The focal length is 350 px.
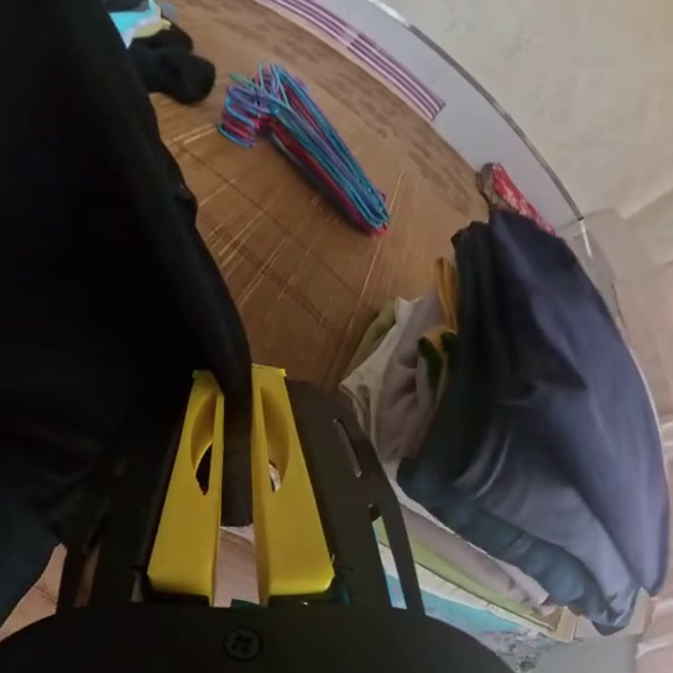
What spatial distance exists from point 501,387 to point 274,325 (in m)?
0.312

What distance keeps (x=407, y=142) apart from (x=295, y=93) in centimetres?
82.6

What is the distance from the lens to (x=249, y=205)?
536mm

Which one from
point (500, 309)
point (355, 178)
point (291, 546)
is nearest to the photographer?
point (291, 546)

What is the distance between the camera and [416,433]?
305 millimetres

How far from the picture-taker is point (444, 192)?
1.374 m

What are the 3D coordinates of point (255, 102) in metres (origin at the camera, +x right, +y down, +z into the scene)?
(-0.126, -0.449, 0.571)

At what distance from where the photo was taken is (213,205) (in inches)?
19.00

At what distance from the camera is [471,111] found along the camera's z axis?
194.1 cm

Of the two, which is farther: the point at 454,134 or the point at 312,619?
the point at 454,134

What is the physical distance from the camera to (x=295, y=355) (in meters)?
0.459

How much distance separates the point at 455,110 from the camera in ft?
6.407

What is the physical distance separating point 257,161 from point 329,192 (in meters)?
0.157

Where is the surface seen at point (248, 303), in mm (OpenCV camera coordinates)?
(-114, -44, 443)

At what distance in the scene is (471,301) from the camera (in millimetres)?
327

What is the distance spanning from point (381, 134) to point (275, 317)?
1107mm

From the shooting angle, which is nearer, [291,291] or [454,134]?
[291,291]

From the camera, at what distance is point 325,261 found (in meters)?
0.601

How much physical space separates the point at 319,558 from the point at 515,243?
0.393 m

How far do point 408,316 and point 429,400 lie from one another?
228mm

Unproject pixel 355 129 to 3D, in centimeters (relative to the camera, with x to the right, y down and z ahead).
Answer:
(9.6, -69.2, 107.9)

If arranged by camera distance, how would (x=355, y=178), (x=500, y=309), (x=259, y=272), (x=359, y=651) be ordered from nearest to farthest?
(x=359, y=651), (x=500, y=309), (x=259, y=272), (x=355, y=178)

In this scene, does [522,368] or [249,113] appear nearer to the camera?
[522,368]
